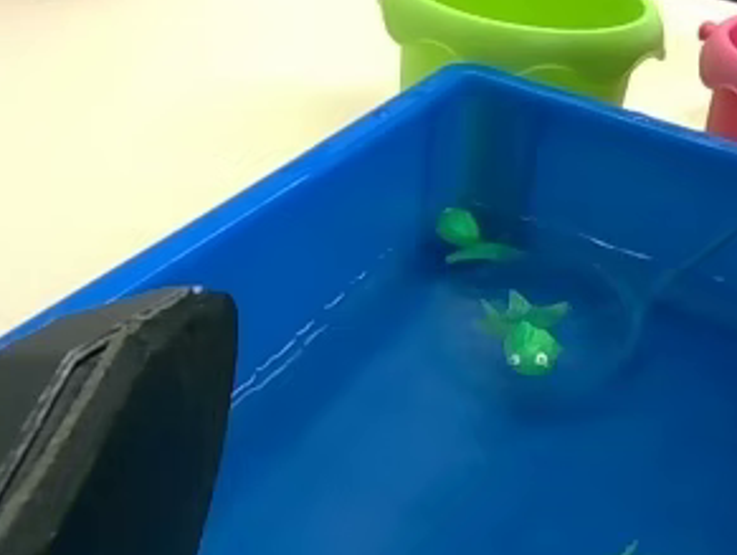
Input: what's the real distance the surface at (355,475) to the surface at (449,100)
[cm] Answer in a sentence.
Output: As the crow flies, the surface at (355,475) to the surface at (449,100) is 13.3 cm.
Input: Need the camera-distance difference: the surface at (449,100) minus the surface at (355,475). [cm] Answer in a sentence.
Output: The surface at (449,100) is farther from the camera than the surface at (355,475) by 7.4 cm.
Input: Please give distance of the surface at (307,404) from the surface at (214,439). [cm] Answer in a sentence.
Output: The segment joining the surface at (307,404) and the surface at (214,439) has a length of 18.0 cm.
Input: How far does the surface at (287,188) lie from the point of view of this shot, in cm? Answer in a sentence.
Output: The surface at (287,188) appears at a camera distance of 25.0 cm.
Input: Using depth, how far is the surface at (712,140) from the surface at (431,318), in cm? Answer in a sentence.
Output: The real-world distance between the surface at (712,140) and the surface at (431,318) is approximately 10.2 cm.
